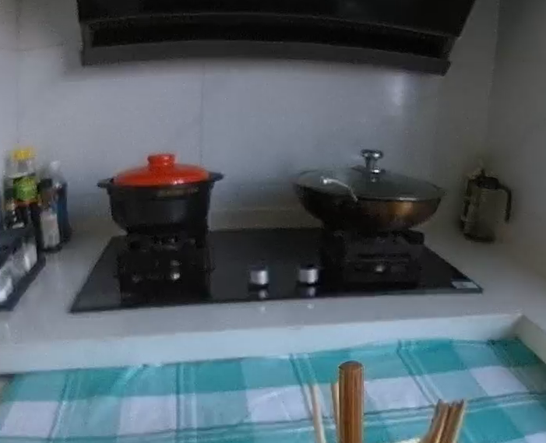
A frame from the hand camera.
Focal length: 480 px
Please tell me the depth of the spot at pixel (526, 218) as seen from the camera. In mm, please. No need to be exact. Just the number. 1069
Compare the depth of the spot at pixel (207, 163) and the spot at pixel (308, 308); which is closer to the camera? spot at pixel (308, 308)
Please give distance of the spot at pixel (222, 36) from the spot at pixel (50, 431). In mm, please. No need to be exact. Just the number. 870
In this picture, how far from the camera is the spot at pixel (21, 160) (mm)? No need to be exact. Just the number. 1026
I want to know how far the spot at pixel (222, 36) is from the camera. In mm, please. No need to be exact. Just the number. 1049
